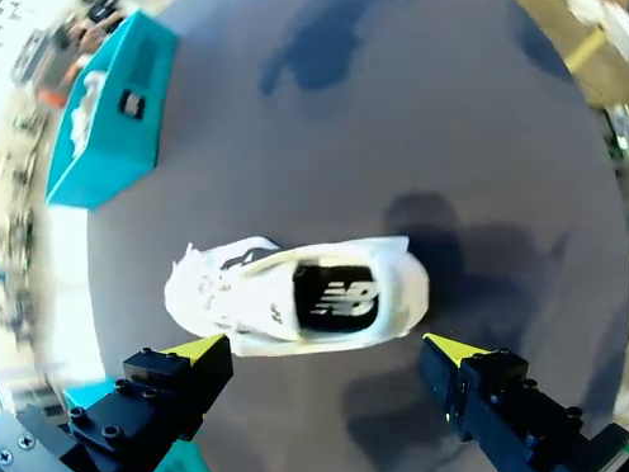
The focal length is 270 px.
the white sneaker seen at (349, 295) span across (centimetres): 7.4
